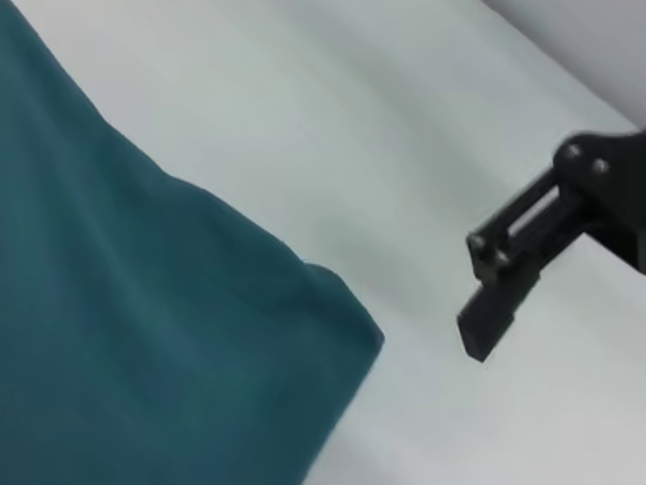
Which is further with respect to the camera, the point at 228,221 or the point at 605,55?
the point at 605,55

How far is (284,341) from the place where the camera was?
0.38 m

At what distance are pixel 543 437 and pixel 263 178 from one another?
166mm

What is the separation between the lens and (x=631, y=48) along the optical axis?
754 millimetres

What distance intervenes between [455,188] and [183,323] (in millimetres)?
230

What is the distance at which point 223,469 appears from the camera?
33.0 cm

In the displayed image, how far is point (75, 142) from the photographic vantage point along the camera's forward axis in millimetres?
393

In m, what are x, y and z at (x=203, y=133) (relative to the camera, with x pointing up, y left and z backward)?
(0.049, 0.054, -0.452)

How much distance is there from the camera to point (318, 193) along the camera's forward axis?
470 millimetres

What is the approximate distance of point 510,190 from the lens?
583 mm

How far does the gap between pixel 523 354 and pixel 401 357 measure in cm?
8.1

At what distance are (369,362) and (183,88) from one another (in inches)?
6.36

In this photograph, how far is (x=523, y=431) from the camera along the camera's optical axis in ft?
1.44

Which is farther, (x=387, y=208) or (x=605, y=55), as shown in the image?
(x=605, y=55)

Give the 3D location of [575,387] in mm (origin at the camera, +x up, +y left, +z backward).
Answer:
(-68, -118, -484)

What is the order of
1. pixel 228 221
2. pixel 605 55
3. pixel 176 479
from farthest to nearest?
pixel 605 55 → pixel 228 221 → pixel 176 479

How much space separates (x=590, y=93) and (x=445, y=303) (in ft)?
1.15

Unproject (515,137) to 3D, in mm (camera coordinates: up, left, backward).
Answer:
(66, -119, -636)

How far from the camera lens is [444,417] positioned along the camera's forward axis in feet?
1.36

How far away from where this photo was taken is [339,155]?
1.652ft

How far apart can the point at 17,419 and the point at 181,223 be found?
118mm

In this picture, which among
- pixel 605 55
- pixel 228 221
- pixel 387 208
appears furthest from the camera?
pixel 605 55
